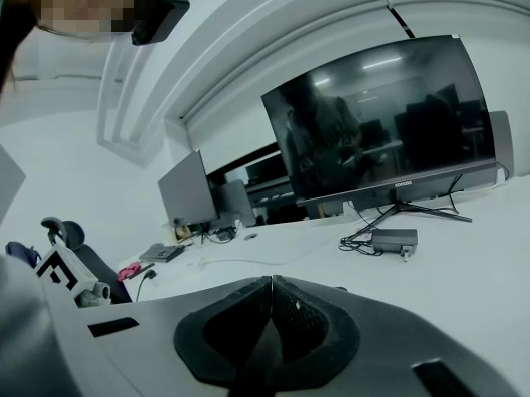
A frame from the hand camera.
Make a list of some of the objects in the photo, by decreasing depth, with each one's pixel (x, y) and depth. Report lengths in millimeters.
gray monitor: [185, 191], 795 mm
gray monitor: [231, 201], 766 mm
black power adapter: [404, 242], 213 mm

